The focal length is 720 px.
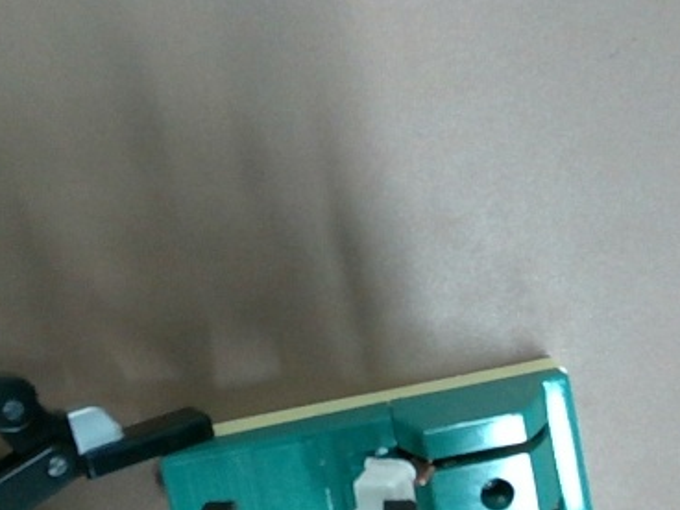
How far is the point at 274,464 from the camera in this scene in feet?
0.646

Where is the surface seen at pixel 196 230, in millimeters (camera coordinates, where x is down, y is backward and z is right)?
(-8, -225, -45)

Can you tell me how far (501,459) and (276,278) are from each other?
8.8 cm

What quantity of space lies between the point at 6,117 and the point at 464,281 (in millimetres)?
152

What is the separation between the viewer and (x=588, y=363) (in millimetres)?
223

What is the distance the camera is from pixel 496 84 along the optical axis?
8.71 inches

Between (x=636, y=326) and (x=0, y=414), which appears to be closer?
(x=0, y=414)

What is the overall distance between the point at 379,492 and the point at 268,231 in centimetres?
9.3

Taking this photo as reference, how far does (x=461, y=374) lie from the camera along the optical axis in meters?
0.225

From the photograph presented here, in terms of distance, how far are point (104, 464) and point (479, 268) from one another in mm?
124

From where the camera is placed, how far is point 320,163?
22.3cm

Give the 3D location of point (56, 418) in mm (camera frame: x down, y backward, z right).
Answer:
(44, -192, -77)

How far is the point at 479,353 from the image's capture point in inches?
8.83

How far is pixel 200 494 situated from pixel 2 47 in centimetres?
14.9

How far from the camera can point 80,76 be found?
224 mm

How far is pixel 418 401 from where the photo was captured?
203 millimetres

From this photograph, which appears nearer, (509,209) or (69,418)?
(69,418)

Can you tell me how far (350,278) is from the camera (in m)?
0.224

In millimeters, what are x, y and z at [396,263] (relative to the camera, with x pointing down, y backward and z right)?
(3, -224, 18)

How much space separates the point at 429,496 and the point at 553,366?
0.061 metres

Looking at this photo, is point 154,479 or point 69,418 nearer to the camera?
point 69,418
